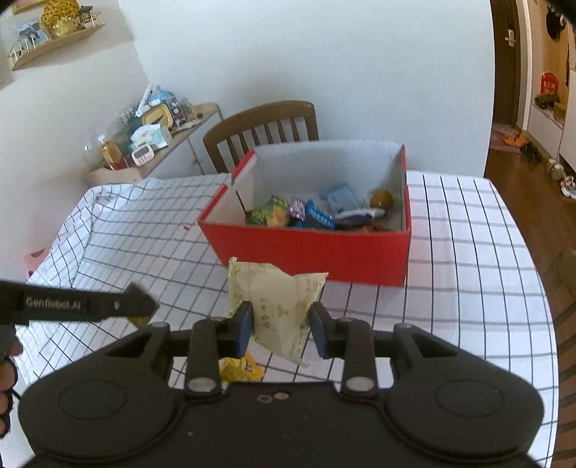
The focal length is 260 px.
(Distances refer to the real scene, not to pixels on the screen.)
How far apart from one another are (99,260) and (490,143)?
109.91 inches

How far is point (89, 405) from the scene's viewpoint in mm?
40

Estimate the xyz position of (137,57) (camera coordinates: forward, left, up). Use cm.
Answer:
(96.0, 73.6, 95.6)

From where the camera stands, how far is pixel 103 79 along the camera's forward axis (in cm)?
82.0

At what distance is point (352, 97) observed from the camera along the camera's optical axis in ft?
3.206

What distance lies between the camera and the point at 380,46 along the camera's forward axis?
775mm

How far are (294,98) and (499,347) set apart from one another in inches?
45.03

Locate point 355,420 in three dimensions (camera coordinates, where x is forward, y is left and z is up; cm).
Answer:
(4.6, -1.5, -3.6)

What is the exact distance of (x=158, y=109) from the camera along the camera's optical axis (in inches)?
38.89

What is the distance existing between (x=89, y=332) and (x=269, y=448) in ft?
1.751

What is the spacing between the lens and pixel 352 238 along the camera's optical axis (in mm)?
281

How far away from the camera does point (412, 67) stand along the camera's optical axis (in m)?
0.796

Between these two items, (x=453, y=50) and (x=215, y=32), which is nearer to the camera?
(x=453, y=50)

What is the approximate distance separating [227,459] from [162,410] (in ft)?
0.059

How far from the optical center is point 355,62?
858 mm

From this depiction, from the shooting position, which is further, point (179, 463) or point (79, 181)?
point (79, 181)

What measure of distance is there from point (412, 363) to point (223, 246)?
34.1 centimetres

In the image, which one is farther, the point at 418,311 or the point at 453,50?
the point at 453,50

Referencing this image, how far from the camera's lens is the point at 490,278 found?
295 millimetres

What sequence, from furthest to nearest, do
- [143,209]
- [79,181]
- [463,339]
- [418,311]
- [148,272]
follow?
[79,181], [143,209], [148,272], [418,311], [463,339]

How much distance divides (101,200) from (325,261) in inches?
30.59

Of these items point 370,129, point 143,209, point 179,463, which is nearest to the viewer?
point 179,463

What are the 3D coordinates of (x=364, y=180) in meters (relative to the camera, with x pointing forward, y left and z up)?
(0.457, -0.148, 0.116)
